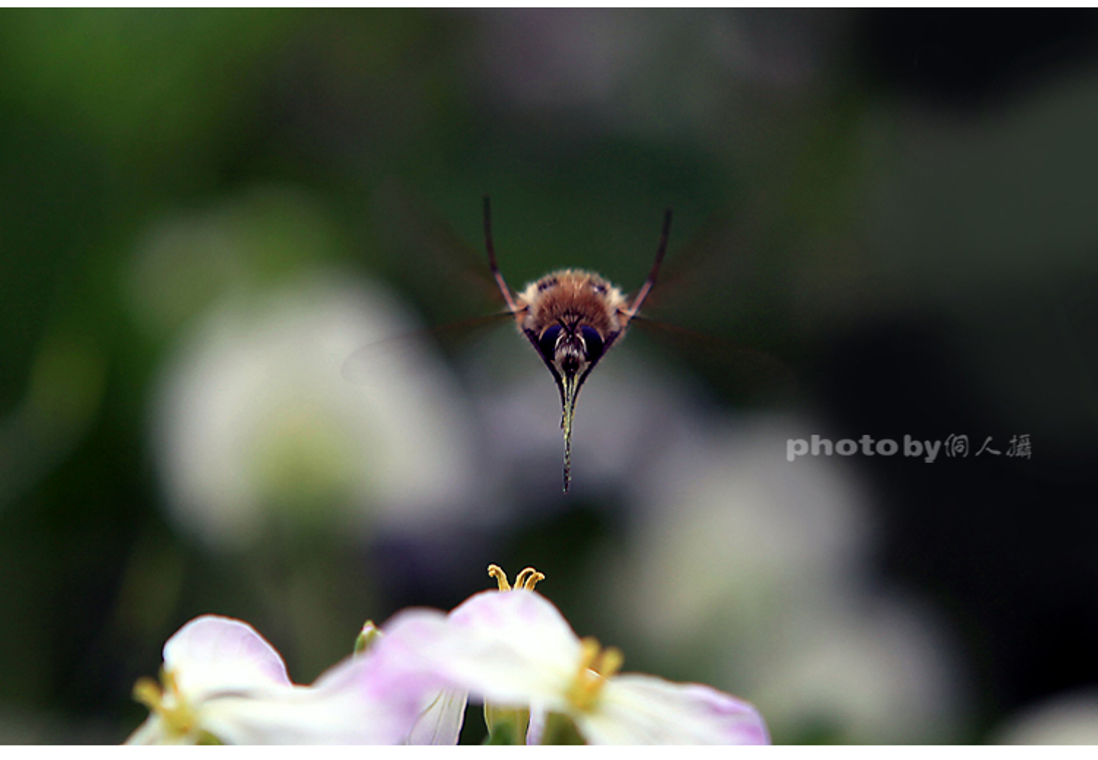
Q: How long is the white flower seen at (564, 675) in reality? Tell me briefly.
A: It measures roughly 0.021 m.
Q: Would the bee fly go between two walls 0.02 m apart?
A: yes
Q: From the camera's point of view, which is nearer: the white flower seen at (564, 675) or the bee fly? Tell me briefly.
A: It looks like the white flower is nearer.
